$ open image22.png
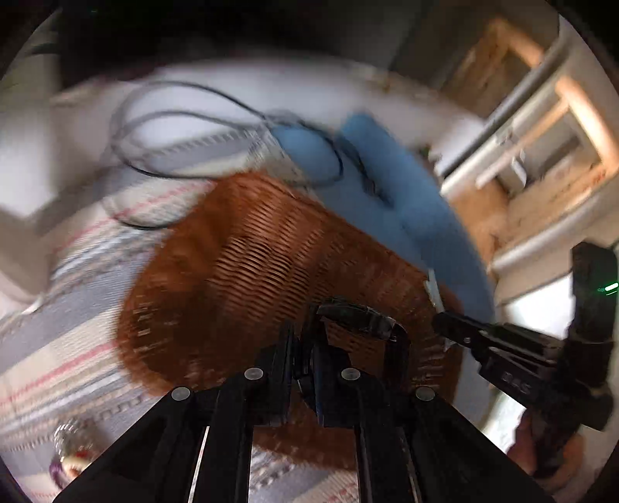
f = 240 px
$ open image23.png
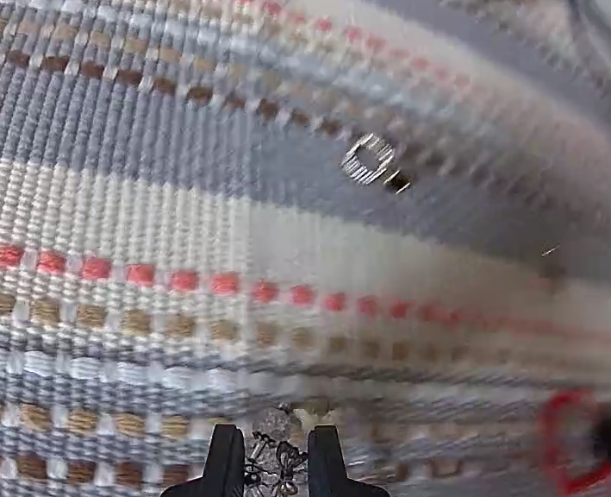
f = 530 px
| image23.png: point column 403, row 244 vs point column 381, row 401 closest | point column 381, row 401 |
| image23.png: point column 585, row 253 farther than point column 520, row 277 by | 4 cm |
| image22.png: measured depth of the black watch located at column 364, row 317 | 12 cm |
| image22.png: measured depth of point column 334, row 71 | 28 cm |
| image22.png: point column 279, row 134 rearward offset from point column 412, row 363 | 10 cm |
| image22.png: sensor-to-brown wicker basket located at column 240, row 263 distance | 22 cm |
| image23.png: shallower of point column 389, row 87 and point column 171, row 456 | point column 171, row 456 |
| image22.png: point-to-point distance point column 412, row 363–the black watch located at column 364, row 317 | 17 cm |
